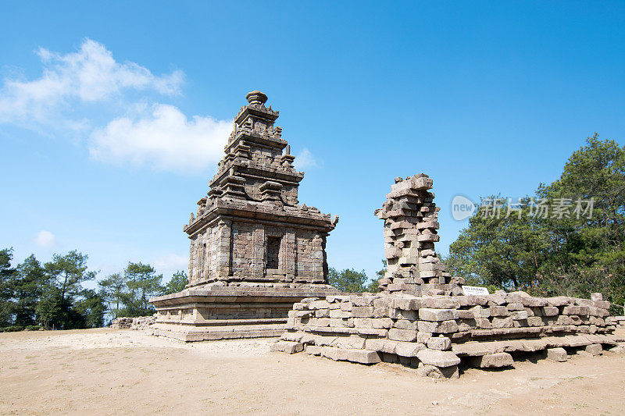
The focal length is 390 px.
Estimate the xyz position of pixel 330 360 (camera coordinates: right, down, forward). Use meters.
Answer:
(0.42, 3.51, 8.88)

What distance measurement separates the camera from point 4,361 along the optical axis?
9.50m

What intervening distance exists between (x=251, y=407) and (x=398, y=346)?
11.1 ft

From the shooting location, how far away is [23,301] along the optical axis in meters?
37.0

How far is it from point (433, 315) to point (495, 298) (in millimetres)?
2198

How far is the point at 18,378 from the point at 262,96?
56.5 ft

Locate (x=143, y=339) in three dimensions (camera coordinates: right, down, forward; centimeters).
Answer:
(-641, 497, 1466)

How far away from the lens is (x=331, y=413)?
502cm

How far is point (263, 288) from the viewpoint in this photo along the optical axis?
15062mm

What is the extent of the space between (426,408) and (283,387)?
2377mm

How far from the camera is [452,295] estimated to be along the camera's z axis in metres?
9.85

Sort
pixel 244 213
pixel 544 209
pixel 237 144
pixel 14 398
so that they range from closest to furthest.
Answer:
pixel 14 398, pixel 244 213, pixel 237 144, pixel 544 209

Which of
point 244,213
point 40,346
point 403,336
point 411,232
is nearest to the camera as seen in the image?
point 403,336

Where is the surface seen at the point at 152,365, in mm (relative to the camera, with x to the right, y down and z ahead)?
(-3584, 3541, 8680)

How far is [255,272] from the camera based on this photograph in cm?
1662

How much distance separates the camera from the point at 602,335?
10.5 m

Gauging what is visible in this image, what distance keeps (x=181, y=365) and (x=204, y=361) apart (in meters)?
0.56

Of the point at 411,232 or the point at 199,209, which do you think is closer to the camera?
the point at 411,232

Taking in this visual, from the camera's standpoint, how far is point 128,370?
8.16m

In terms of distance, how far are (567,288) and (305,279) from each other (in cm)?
1919

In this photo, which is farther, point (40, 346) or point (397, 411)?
point (40, 346)

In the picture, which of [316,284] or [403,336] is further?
[316,284]

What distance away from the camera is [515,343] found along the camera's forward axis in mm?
8188
